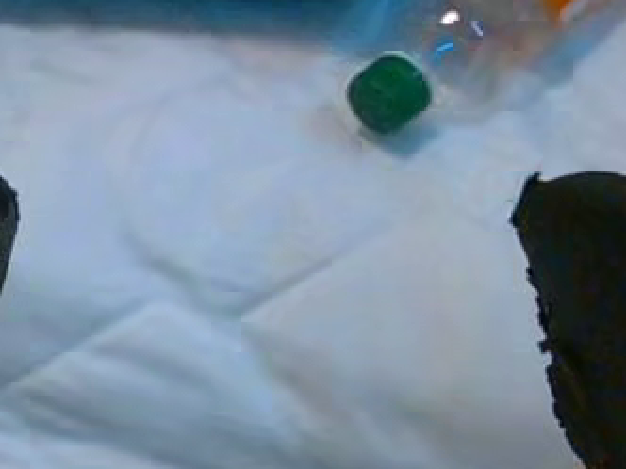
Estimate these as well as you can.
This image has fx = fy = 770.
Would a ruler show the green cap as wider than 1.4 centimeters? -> yep
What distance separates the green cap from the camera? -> The camera is 31.0 centimeters from the green cap.
